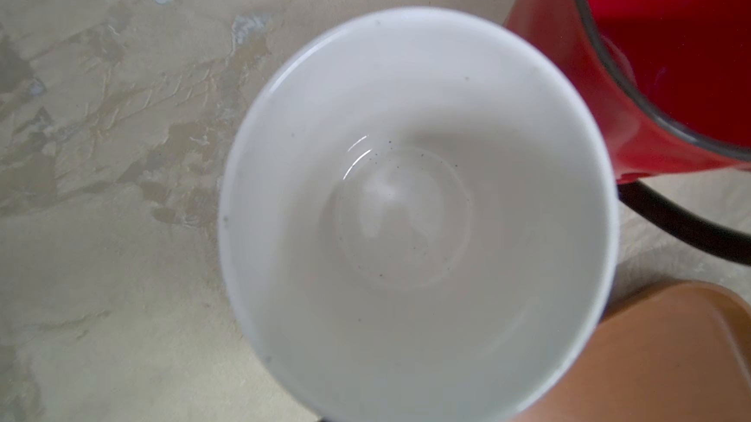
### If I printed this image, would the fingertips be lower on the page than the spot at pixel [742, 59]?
Yes.

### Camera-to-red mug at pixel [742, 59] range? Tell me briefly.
10.0cm or so.

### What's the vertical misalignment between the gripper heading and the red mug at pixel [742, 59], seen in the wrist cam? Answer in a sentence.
Offset is 8.2cm up.

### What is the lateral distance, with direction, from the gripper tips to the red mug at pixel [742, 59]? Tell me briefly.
For the red mug at pixel [742, 59]: 12.0cm to the right.

